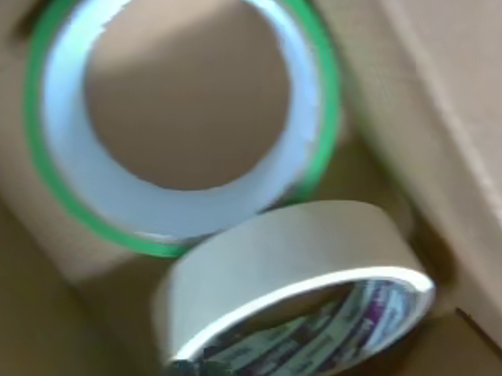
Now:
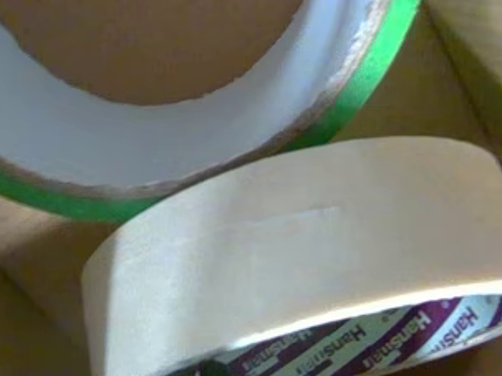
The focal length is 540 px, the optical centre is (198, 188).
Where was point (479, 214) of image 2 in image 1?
[367, 254]
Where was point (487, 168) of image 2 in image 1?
[377, 230]
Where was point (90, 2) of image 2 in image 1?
[153, 124]
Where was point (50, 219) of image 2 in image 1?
[120, 259]
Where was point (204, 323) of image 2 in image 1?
[219, 305]
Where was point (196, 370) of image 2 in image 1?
on the gripper
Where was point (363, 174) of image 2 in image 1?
[304, 230]
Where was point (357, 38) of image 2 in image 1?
[301, 161]
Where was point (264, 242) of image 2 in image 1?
[251, 263]
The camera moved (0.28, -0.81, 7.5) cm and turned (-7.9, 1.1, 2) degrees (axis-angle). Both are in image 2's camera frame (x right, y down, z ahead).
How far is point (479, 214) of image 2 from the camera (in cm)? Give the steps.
In image 1: (367, 254)
Lens distortion: small
Without the rotation = (367, 254) rotated by (7.9, -1.1, -2) degrees = (355, 173)
Parallax in x = 355 - 479 = -124 px
Pixels from centre = 355 - 198 = 157 px
Depth = (focal length * move right - pixels from centre * move ahead) / parallax = (540 * 0.28 - 157 * 7.5) / (-124) = (151.2 - 1177.5) / (-124) = -1026.3 / (-124) = 8.3 cm
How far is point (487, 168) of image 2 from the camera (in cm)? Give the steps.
In image 1: (377, 230)
Lens distortion: small
Without the rotation = (377, 230) rotated by (7.9, -1.1, -2) degrees = (366, 149)
Parallax in x = 366 - 487 = -121 px
Pixels from centre = 366 - 198 = 168 px
Depth = (focal length * move right - pixels from centre * move ahead) / parallax = (540 * 0.28 - 168 * 7.5) / (-121) = (151.2 - 1260) / (-121) = -1108.8 / (-121) = 9.2 cm
